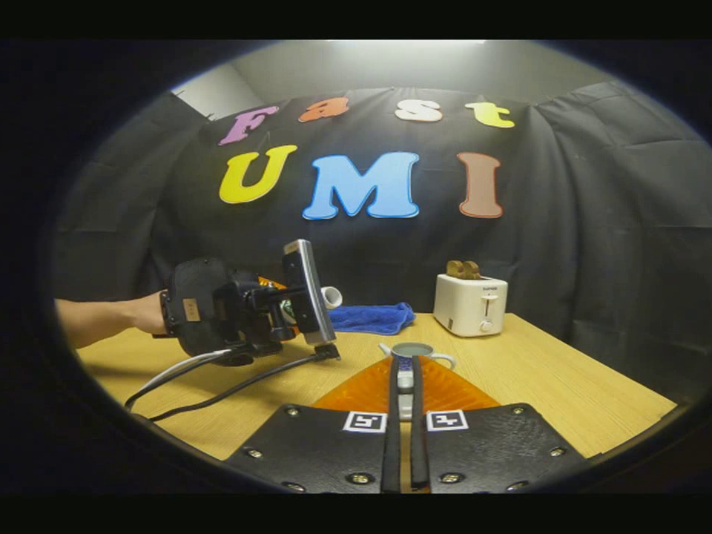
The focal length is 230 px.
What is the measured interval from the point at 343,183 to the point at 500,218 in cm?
53.4

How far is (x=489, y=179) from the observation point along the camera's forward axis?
60.8 cm

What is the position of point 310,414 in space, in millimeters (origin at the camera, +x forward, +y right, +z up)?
(65, -20, -62)

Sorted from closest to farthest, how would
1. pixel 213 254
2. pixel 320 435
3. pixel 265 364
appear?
pixel 320 435, pixel 265 364, pixel 213 254

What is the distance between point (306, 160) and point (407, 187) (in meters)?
0.37

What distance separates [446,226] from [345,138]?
0.50 m

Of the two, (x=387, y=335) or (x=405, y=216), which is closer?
(x=387, y=335)

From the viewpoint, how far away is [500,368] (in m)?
0.30

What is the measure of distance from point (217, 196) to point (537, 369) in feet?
3.81

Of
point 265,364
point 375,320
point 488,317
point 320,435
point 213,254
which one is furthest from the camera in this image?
point 213,254

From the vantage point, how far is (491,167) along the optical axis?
603mm

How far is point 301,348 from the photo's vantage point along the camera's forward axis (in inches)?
16.36

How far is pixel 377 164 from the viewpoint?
65.6cm

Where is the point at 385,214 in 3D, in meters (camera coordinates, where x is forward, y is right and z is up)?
(0.663, 0.085, 0.181)

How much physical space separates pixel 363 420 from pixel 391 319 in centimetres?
51.3

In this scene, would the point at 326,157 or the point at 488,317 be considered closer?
the point at 488,317

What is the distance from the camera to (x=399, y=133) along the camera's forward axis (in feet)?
2.10

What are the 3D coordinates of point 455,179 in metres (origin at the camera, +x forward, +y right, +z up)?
(0.626, 0.310, 0.333)

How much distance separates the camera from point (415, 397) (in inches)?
3.18

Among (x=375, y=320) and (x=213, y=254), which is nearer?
(x=375, y=320)

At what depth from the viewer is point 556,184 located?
1.608 ft

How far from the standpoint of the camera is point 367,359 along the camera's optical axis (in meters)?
0.38

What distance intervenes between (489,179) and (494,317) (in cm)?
52.6
